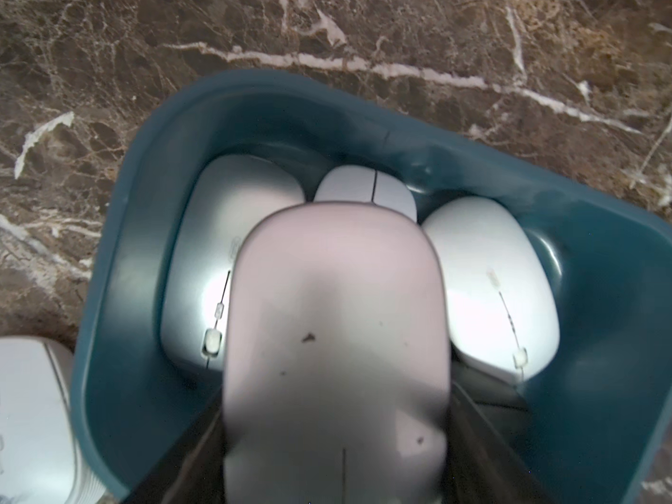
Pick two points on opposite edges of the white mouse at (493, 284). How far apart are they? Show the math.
Real size ≈ 9.8 cm
Opposite edges: (471, 196), (518, 382)
Apparent size = √((518 − 471)² + (382 − 196)²) = 192 px
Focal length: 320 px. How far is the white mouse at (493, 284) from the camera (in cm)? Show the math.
Depth = focal length × real size ÷ apparent size = 320 × 9.8 ÷ 192 = 16.3 cm
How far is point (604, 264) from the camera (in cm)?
16.4
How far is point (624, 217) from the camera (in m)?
0.131
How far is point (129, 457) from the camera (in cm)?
12.5
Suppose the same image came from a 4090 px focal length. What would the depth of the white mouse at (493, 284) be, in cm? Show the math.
Depth = focal length × real size ÷ apparent size = 4090 × 9.8 ÷ 192 = 208.8 cm
